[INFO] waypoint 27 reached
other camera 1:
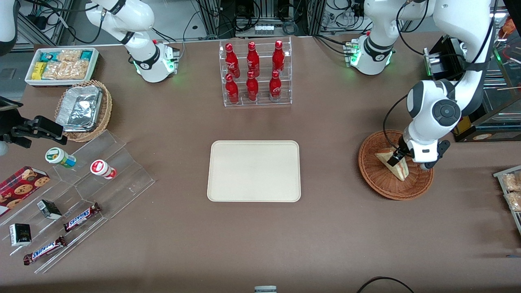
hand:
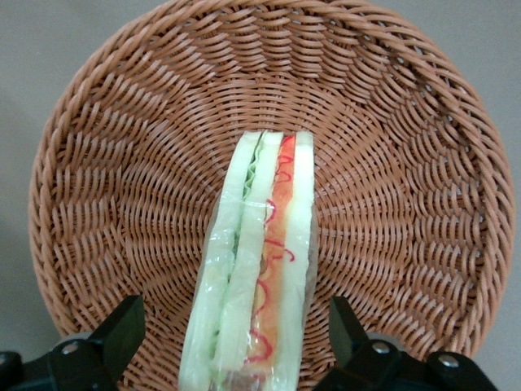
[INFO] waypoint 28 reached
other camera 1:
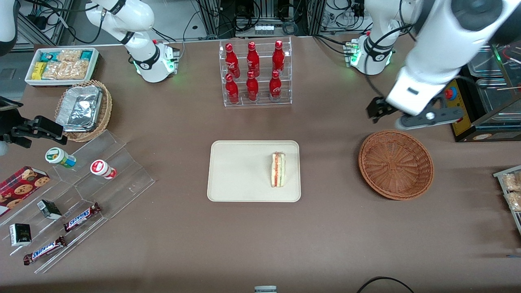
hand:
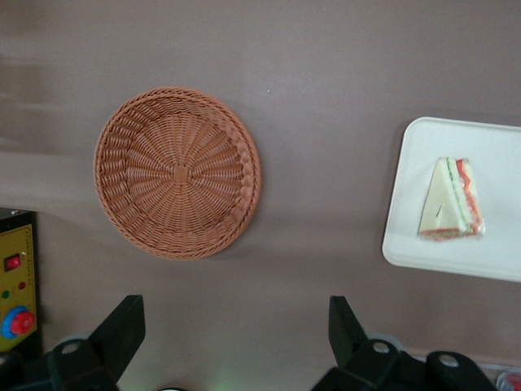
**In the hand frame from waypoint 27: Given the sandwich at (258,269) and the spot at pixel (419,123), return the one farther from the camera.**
The spot at pixel (419,123)

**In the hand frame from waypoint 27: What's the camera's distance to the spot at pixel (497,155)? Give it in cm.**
Approx. 17.0 centimetres

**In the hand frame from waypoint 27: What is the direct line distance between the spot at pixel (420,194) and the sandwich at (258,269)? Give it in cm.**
Approx. 13.5 centimetres

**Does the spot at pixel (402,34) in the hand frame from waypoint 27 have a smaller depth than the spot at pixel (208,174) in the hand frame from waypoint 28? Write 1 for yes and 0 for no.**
1

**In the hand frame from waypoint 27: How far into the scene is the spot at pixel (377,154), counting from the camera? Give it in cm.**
Approx. 21.6 centimetres

